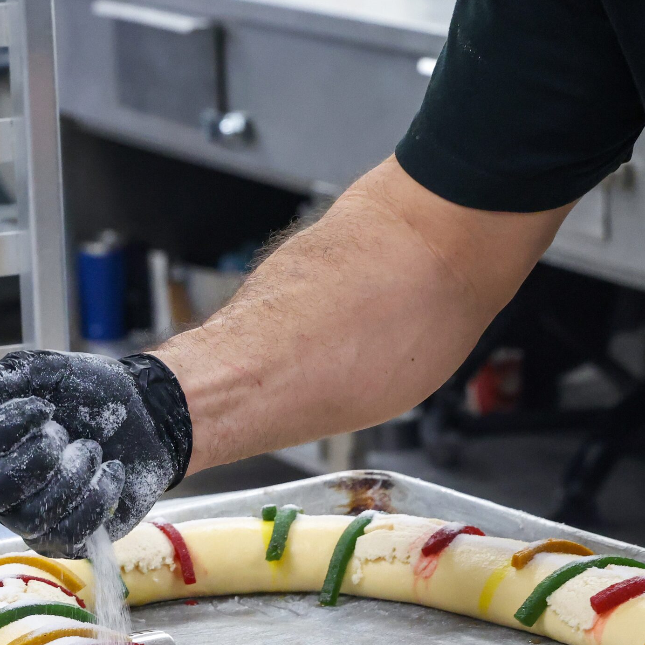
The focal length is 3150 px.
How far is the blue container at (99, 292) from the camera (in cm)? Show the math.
Edges: (103, 230), (105, 341)
True span ≈ 18.0 cm
Apparent span = sqrt((105 - 103)^2 + (341 - 230)^2) = 111 px
Depth = focal length * true span / apparent span = 3150 * 18.0 / 111 = 510.8 cm
